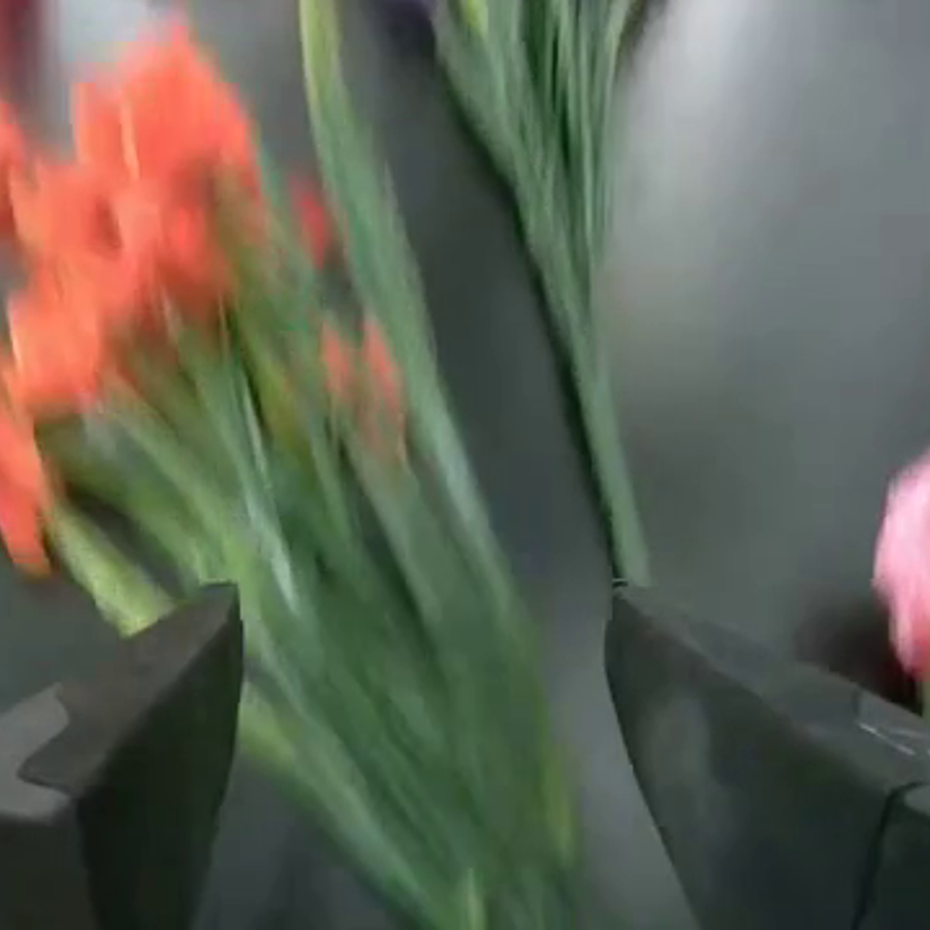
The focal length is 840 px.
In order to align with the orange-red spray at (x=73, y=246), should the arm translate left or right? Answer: Left
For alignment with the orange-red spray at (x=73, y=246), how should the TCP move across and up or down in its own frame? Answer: Left by 0.07 meters, up by 0.04 meters
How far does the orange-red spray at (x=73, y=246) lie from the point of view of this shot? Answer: 0.18 meters
